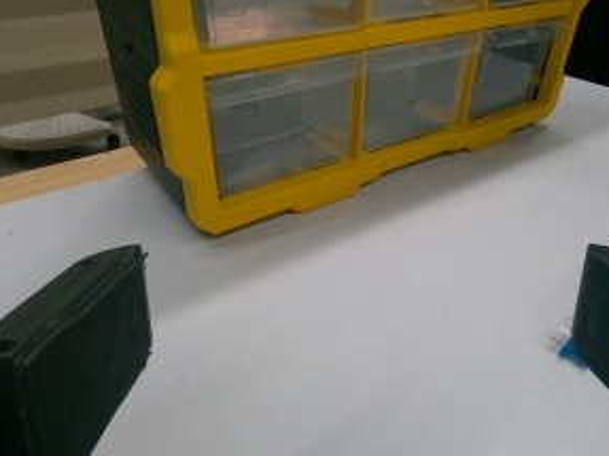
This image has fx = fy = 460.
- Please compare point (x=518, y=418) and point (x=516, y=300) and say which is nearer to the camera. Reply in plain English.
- Point (x=518, y=418) is nearer the lens.
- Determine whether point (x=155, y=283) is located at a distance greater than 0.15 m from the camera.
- yep
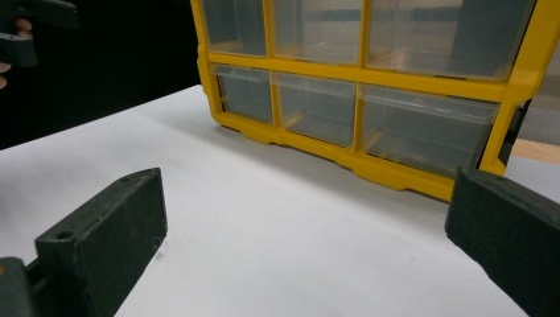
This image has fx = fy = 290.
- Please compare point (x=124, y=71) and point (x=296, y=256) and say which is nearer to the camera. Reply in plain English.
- Point (x=296, y=256) is nearer the lens.
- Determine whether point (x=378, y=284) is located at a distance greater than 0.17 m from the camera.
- yep
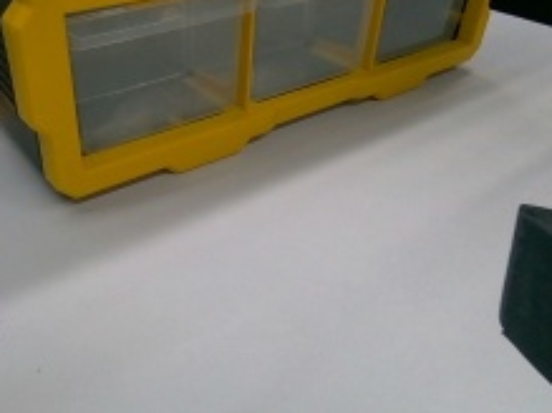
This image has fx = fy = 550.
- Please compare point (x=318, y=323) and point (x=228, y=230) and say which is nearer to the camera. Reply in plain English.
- Point (x=318, y=323) is nearer the lens.
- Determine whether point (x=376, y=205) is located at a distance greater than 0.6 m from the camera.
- nope
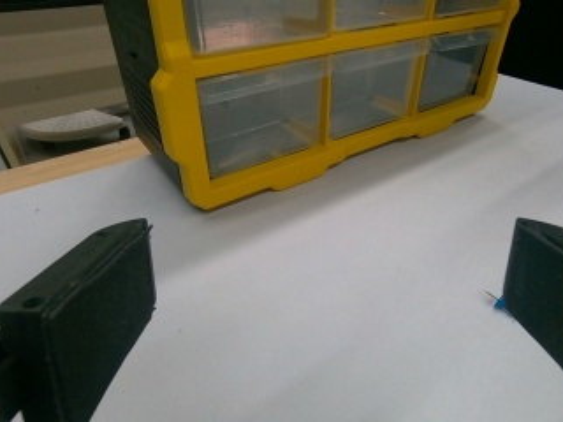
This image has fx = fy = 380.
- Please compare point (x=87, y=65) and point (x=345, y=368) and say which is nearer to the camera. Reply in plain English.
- Point (x=345, y=368) is nearer the lens.
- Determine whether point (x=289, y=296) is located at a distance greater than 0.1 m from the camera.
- yep
